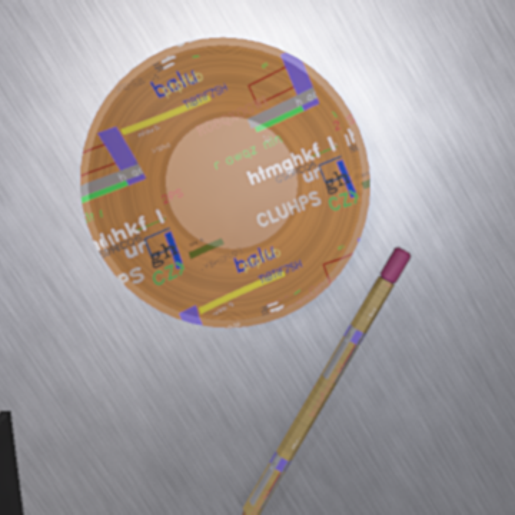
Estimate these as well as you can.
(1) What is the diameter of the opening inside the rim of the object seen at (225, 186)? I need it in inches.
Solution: 4 inches.
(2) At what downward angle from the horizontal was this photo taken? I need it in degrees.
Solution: 81 degrees.
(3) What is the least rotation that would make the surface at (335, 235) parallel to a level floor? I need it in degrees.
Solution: 41 degrees.
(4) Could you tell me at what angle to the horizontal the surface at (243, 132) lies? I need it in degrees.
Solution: 0 degrees.
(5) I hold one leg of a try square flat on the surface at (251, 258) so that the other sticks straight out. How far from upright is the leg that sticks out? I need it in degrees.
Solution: 37 degrees.
